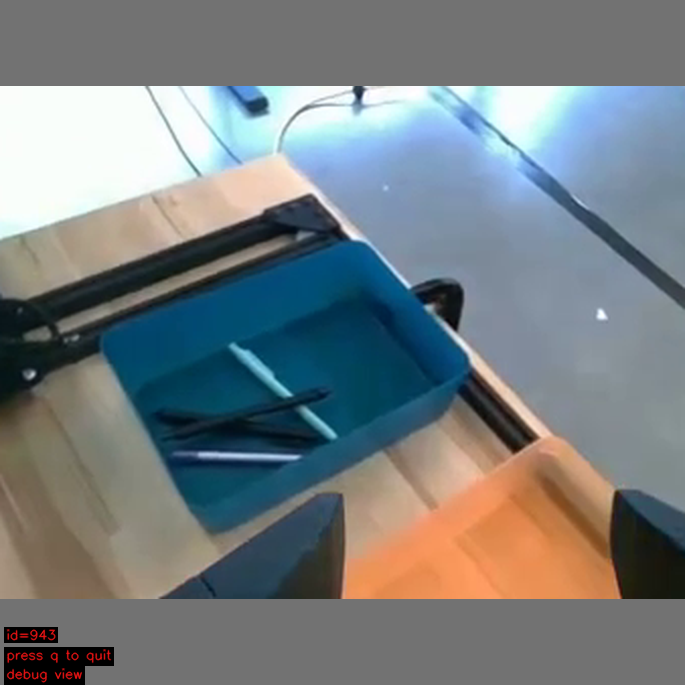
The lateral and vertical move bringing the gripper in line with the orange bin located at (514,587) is 58 mm to the right and 261 mm down.
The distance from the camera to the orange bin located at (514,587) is 517 mm.
